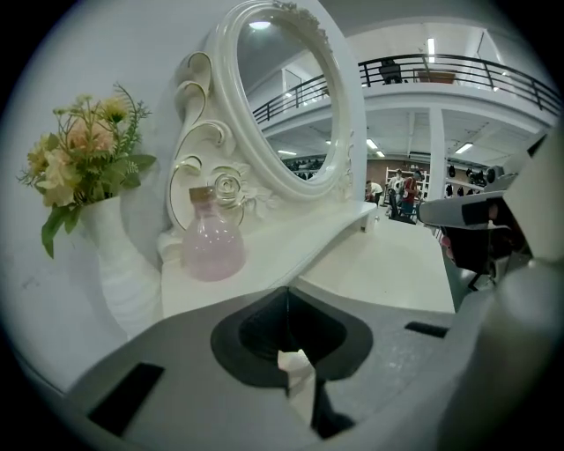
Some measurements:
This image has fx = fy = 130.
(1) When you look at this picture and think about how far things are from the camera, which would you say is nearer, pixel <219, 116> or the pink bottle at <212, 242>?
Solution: The pink bottle at <212, 242> is nearer the lens.
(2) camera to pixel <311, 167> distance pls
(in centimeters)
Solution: Maybe 337.2 cm.
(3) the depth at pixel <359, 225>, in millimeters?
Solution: Somewhere near 471 mm.
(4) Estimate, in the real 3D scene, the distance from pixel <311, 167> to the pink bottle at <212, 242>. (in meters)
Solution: It's about 3.668 m.
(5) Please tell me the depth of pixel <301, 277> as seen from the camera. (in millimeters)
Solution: The camera is 185 mm from pixel <301, 277>.
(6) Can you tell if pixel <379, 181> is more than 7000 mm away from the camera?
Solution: No
